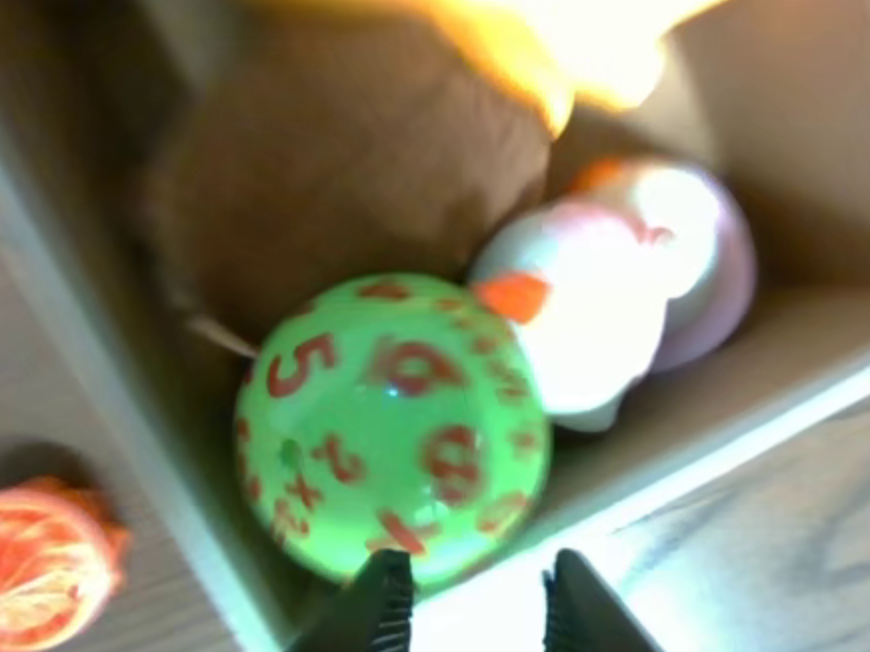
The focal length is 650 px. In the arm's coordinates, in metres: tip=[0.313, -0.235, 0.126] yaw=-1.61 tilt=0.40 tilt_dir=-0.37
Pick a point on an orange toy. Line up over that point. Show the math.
Orange toy: at (19, 577)
Spot straight below the gripper: (412, 418)
Error right in the image ~ -0.120 m
Error up in the image ~ -0.044 m
Image right, in the arm's axes = (cos(yaw), sin(yaw)) = (cos(-1.61), sin(-1.61)) = (-0.039, -0.999)
Image up, in the arm's axes = (-sin(yaw), cos(yaw)) = (0.999, -0.039)
Move = error right * image right + error up * image up = -0.120 * (-0.039, -0.999) + (-0.044) * (0.999, -0.039) = (-0.039, 0.122) m
Target = tip + move = (0.313, -0.235) + (-0.039, 0.122) = (0.274, -0.113) m
Length of the move = sqrt((-0.039)**2 + 0.122**2) = 0.128 m
Already lined up (within 0.02 m)? 0.128 >= 0.02, so no
